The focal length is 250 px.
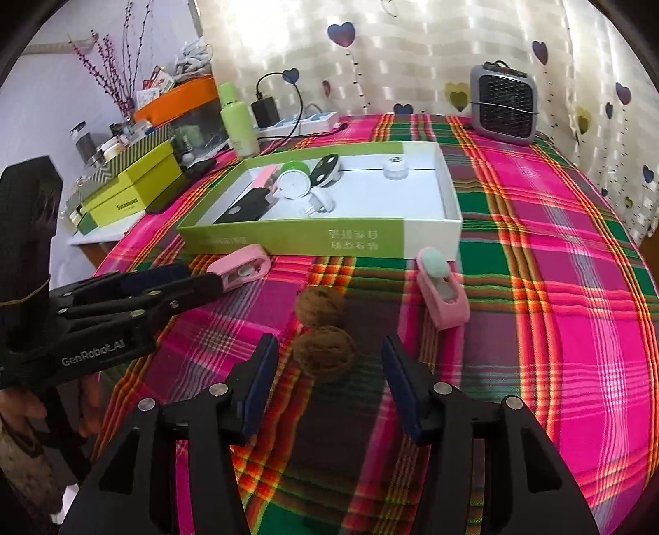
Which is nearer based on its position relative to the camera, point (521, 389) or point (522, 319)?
point (521, 389)

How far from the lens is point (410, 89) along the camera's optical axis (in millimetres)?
426

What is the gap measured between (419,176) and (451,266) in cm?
13.0

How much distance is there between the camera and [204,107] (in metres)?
0.488

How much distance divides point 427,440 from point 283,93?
71.6cm

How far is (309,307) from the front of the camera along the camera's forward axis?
137 mm

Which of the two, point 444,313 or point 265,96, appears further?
point 265,96

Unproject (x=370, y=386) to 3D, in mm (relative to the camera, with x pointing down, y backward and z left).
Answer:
(56, -121, -22)

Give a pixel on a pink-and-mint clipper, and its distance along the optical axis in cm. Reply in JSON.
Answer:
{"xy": [441, 290], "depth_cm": 12.9}

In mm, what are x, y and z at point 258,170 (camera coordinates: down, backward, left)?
(-139, -305, 92)

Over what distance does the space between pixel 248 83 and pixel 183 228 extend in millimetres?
563

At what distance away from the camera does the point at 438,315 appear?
12.3cm

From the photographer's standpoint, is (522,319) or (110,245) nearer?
(522,319)

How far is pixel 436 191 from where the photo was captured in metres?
0.220

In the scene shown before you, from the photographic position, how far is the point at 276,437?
11.0 centimetres

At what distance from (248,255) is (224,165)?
1.103ft

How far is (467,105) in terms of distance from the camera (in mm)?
404

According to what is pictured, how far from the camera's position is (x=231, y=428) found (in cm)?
6.1
